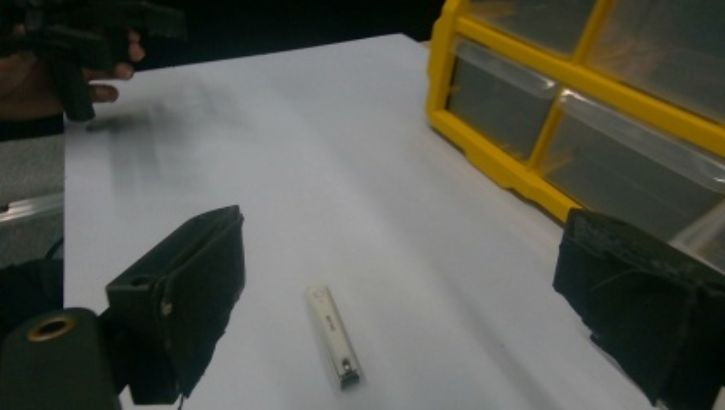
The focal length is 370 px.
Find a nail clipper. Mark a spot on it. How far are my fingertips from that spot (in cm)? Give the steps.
Where the fingertips would meet: at (391, 226), depth ≈ 11.2 cm
Nail clipper: at (332, 335), depth ≈ 22.2 cm
Ahead = object depth - fingertip depth = 22.2 - 11.2 = 11.0 cm
Right of the fingertips ≈ -2.6 cm
Down from the fingertips ≈ 7.2 cm
Straight-line distance = √(ahead² + right² + down²) = √(11.0² + (-2.6)² + 7.2²) = 13.4 cm
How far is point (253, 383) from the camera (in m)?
0.21
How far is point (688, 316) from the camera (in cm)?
6.0
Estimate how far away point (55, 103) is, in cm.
35.7
